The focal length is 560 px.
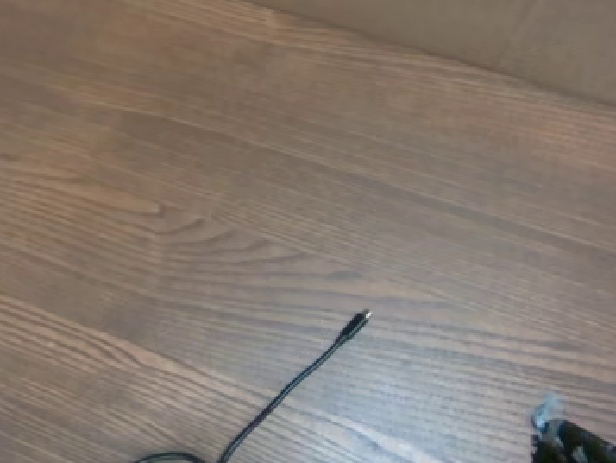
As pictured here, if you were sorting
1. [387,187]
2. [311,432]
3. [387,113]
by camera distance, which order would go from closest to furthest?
[311,432] < [387,187] < [387,113]

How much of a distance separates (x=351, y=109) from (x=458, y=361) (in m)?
0.255

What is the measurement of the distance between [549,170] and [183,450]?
40.8 centimetres

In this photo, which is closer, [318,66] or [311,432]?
[311,432]

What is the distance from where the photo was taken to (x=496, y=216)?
516 millimetres

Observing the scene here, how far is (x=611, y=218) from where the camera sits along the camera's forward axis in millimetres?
523

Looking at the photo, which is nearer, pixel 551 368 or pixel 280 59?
pixel 551 368

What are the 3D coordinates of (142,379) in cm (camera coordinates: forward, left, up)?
(43.3, 13.2, -11.7)

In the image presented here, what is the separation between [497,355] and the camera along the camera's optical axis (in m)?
0.463

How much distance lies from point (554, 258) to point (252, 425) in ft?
0.971

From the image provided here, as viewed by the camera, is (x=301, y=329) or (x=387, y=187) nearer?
(x=301, y=329)

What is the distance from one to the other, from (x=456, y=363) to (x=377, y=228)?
13.1 cm

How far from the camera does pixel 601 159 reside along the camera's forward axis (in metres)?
0.549

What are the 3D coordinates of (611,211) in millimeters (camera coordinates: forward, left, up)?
(526, -274, 18)

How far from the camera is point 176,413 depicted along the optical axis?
0.425 m

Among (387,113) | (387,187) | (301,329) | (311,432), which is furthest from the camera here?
(387,113)

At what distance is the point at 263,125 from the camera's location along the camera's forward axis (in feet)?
1.771

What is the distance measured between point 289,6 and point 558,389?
1.459 ft

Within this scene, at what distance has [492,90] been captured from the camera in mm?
574

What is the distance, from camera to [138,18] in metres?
0.585

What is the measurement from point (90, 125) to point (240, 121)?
14.4 cm

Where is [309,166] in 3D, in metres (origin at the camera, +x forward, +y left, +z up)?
(0.524, -0.001, 0.060)

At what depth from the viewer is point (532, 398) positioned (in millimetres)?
451
